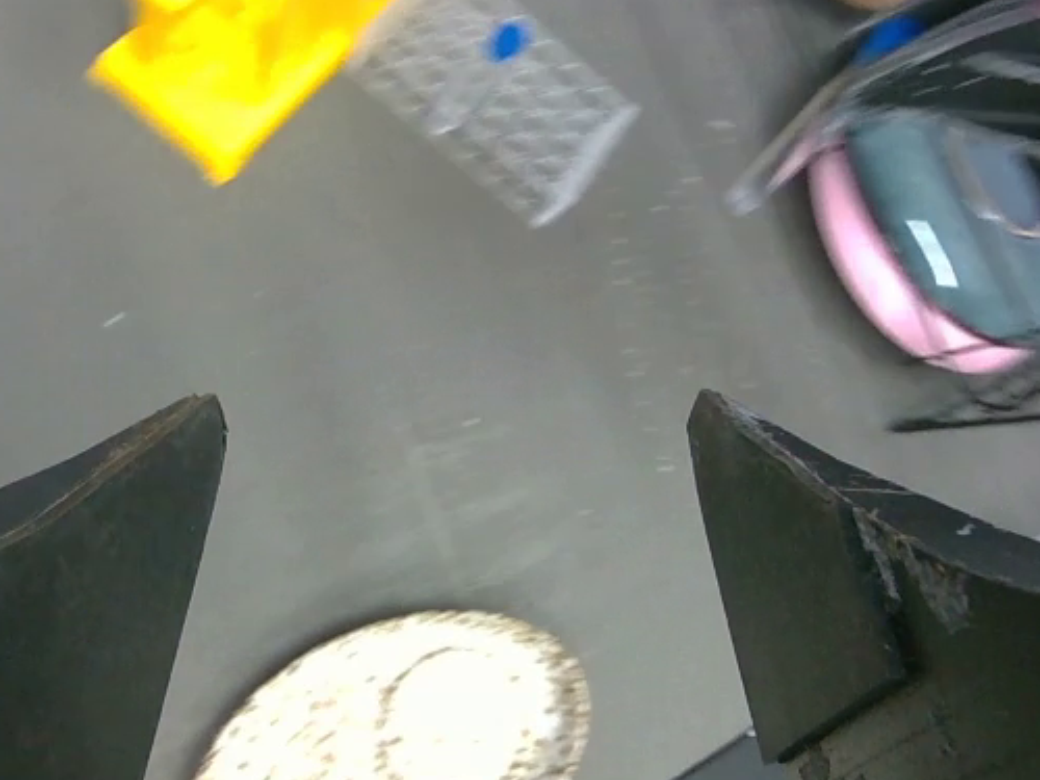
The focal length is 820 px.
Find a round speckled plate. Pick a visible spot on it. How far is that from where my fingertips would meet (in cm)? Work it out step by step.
Where the fingertips would meet: pixel (452, 416), depth: about 14.9 cm
Round speckled plate: pixel (429, 710), depth: about 34.7 cm
Ahead = object depth - fingertip depth = 34.7 - 14.9 = 19.8 cm
Right of the fingertips: about -0.9 cm
Down from the fingertips: about 15.2 cm
Total distance = sqrt(ahead^2 + right^2 + down^2) = sqrt(19.8^2 + (-0.9)^2 + 15.2^2) = 25.0 cm
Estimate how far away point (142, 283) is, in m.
0.36
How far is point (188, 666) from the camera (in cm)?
32.4
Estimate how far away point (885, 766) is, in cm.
8.1
